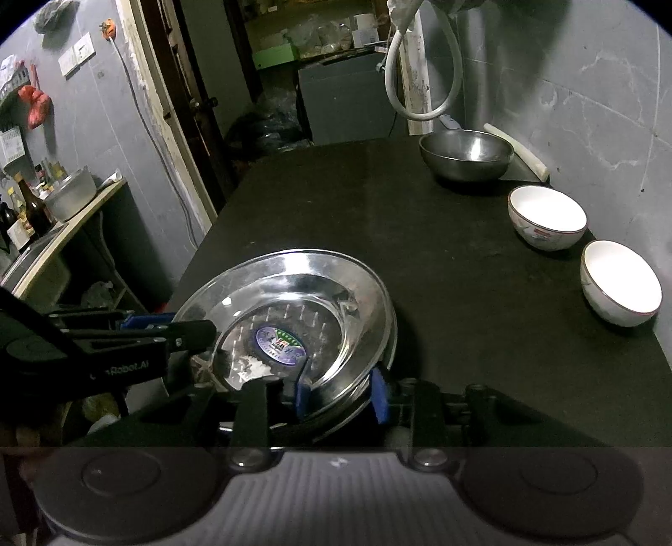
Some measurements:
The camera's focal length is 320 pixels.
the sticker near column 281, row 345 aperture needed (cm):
2.0
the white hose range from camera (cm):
54.0
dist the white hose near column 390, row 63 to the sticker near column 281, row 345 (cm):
63.2
